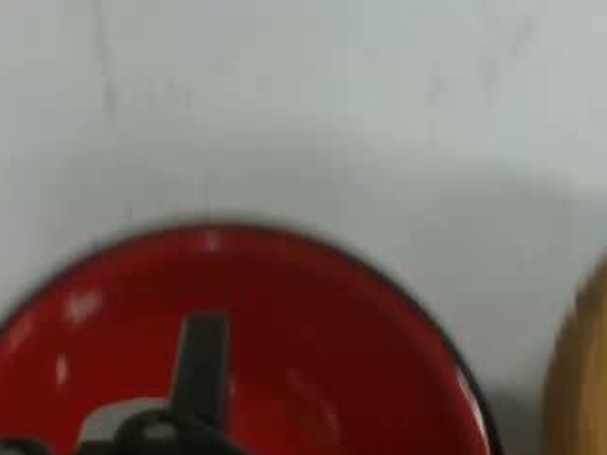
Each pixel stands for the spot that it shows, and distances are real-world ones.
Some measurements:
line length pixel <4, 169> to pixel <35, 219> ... 0.022 m
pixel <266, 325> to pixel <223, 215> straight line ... 0.055 m
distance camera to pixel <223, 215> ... 0.380 m
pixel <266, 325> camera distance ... 0.338 m
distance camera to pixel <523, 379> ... 0.355 m
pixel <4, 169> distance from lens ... 0.391 m
